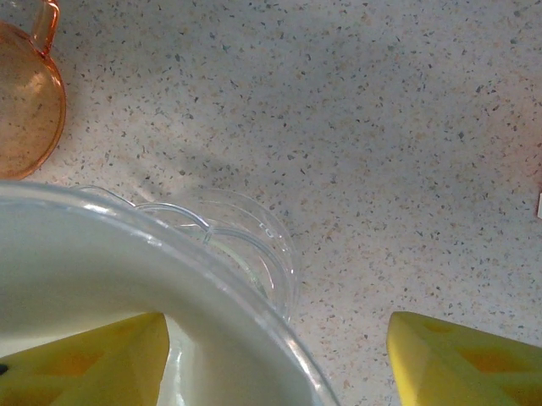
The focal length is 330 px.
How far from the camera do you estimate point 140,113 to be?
21.5cm

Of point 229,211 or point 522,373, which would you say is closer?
point 522,373

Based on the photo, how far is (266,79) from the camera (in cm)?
21.3

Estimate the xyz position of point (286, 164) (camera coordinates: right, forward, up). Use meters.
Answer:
(0.009, 0.214, 0.027)

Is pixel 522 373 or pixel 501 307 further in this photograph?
pixel 501 307

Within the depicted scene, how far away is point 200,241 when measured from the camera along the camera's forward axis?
0.217 metres

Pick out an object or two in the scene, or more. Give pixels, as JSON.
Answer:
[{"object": "filter", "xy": [85, 263]}]

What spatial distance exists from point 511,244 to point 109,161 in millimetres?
268

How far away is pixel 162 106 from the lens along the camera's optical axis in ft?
0.705

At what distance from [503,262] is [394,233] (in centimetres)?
7.4

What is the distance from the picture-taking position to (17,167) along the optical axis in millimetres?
212

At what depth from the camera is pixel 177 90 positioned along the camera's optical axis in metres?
0.214

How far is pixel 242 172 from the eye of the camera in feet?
0.706

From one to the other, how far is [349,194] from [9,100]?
22.7cm

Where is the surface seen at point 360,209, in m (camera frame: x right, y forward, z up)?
(0.057, 0.214, -0.002)

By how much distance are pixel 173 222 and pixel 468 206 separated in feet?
0.631

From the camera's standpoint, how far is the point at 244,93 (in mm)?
214
